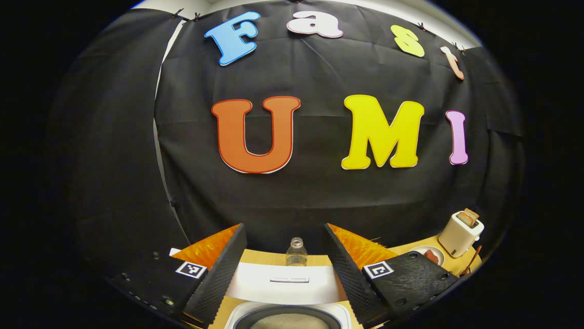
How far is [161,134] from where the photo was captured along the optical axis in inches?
19.03

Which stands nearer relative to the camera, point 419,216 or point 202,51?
point 202,51

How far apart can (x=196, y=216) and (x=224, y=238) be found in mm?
606

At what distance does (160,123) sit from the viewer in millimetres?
474

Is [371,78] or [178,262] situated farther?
[371,78]

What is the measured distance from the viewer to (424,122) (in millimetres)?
478

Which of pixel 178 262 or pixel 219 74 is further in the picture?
pixel 219 74

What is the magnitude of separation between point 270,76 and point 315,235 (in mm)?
680

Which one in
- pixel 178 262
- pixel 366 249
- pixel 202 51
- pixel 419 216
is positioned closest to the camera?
pixel 178 262

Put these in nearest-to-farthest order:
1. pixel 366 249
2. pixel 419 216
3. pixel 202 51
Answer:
pixel 366 249 < pixel 202 51 < pixel 419 216

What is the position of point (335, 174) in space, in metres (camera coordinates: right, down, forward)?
(0.147, 0.041, 0.538)

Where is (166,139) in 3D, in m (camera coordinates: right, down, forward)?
(-0.492, -0.107, 0.491)

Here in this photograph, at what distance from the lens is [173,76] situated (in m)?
0.435

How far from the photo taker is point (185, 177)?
536mm

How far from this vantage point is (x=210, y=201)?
0.553 m

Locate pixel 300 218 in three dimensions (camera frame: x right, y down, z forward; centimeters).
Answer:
(3.2, 22.6, 56.6)

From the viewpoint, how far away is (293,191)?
0.546m

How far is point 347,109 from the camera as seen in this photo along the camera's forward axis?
49.4 cm

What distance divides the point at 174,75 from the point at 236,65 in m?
0.277

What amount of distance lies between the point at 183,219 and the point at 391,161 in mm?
908

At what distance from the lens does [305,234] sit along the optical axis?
1.906 feet

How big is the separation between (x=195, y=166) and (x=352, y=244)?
0.584 meters

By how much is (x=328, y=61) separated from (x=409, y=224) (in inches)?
33.08
